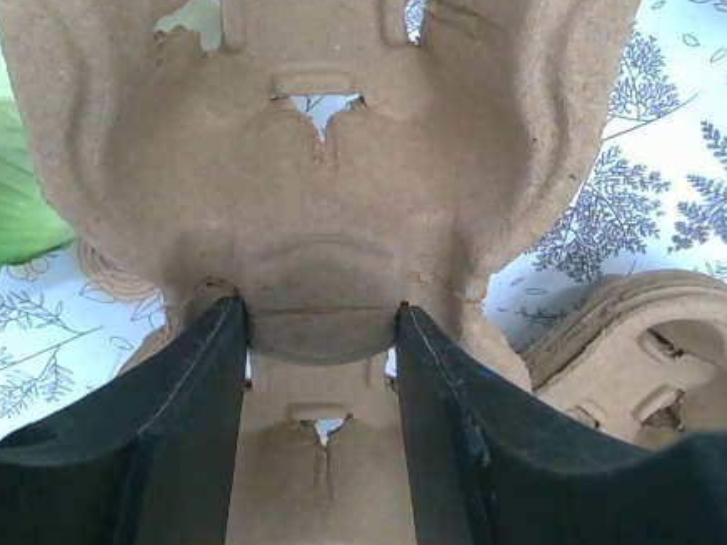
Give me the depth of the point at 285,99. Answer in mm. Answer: Around 152 millimeters.
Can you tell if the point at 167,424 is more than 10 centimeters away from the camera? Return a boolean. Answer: false
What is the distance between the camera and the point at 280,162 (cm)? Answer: The camera is 14.5 centimeters from the point at 280,162.
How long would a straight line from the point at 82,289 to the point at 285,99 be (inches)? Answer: 6.7 inches
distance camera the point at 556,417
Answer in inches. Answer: It's roughly 3.4 inches from the lens.
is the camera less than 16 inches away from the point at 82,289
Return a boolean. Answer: true
